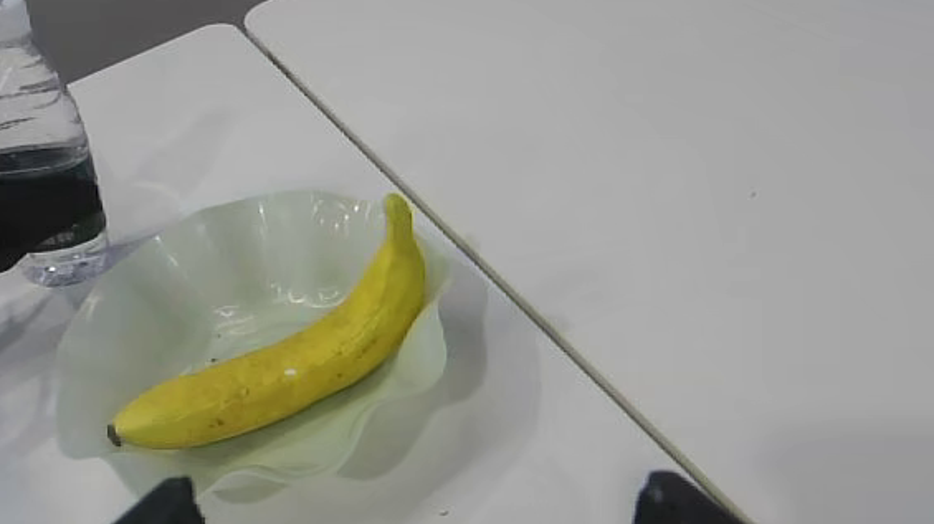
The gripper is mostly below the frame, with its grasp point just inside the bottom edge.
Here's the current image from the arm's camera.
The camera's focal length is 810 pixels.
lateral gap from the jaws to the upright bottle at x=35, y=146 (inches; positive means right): -8.2
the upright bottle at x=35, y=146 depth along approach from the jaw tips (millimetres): 376
